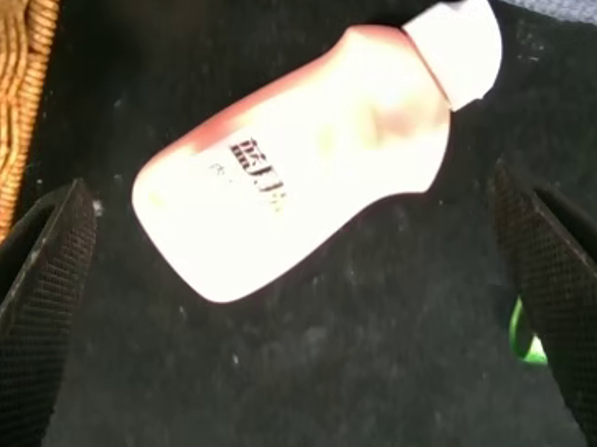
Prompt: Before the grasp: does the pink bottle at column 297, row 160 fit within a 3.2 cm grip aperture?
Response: no

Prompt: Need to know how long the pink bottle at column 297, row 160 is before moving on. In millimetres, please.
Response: 113 mm

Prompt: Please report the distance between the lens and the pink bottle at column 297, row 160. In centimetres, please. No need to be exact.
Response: 15 cm

